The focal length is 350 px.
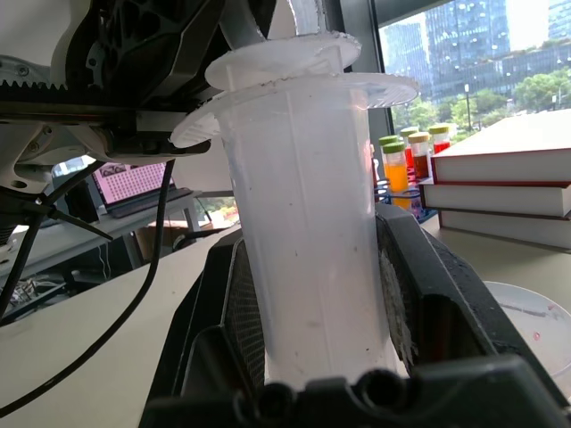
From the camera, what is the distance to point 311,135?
7.4cm

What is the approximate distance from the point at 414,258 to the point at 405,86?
0.128 feet

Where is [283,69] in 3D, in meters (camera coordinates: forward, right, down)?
(0.076, 0.001, -0.031)

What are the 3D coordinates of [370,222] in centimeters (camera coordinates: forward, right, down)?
(8.1, 2.1, 0.2)

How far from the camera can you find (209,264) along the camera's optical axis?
8.1 cm

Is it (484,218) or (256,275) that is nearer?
(256,275)

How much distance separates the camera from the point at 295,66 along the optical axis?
0.076 meters

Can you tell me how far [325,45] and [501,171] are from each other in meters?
0.427

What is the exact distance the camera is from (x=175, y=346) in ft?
0.201

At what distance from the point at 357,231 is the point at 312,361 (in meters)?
0.033

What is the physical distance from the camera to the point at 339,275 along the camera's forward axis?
3.16 inches

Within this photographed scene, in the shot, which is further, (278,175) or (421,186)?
(421,186)

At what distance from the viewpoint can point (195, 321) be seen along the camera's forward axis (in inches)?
2.54

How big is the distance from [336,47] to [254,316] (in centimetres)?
6.3

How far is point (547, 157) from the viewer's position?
37.6 cm

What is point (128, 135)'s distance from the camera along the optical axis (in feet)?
0.371

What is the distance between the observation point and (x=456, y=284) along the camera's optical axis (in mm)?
62

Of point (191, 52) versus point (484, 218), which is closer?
point (191, 52)

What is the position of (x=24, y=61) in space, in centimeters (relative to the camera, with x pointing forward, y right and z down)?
(15.0, -11.0, -6.5)

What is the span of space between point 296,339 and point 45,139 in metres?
0.183
